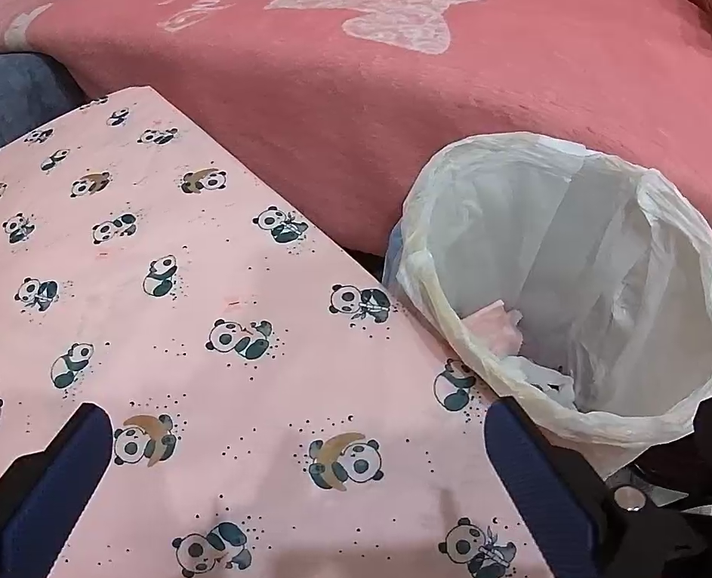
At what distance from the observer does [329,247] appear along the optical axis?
0.958 ft

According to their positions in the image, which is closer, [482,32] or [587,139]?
[587,139]

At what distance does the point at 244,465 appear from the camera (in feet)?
0.677

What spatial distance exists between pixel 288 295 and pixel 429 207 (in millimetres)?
104

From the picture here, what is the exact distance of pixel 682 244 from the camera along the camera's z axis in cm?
29.2

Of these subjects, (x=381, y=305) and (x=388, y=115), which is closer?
(x=381, y=305)

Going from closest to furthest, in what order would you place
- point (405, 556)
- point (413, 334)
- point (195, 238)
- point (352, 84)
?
point (405, 556), point (413, 334), point (195, 238), point (352, 84)

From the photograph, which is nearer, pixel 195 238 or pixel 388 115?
pixel 195 238

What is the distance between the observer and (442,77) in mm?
361

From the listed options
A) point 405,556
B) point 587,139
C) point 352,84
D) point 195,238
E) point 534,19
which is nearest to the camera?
point 405,556

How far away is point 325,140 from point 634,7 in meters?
0.564

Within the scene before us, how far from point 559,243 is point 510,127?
0.375 feet

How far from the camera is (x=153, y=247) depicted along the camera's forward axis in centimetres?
28.7

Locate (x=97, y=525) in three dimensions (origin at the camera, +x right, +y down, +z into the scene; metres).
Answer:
(-0.122, 0.118, 0.179)

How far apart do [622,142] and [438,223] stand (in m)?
0.176

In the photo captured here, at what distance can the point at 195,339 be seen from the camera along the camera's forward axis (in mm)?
246

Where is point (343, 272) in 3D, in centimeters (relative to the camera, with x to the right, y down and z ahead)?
(-0.7, -1.0, 27.9)

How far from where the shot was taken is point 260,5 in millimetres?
443

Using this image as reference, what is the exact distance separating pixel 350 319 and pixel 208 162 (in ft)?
0.593

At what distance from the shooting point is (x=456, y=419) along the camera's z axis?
0.224m

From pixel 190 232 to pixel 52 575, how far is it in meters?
0.230

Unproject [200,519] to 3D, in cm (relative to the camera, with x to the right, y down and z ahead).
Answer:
(-6.9, 10.8, 18.9)

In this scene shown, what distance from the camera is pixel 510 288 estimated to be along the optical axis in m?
0.458
